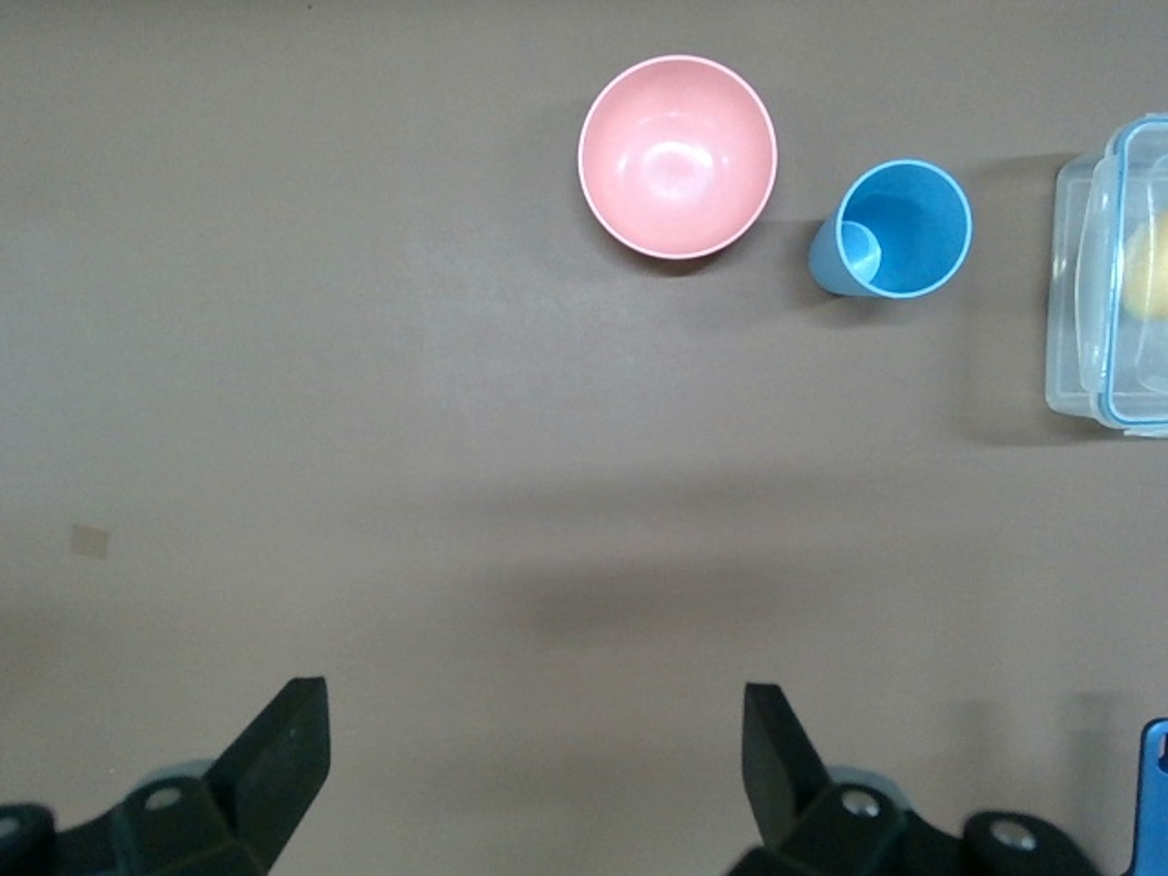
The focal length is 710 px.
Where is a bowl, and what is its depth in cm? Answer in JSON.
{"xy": [679, 150], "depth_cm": 52.0}
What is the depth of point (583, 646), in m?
0.566
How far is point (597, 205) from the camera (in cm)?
49.8
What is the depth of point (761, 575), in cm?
56.0
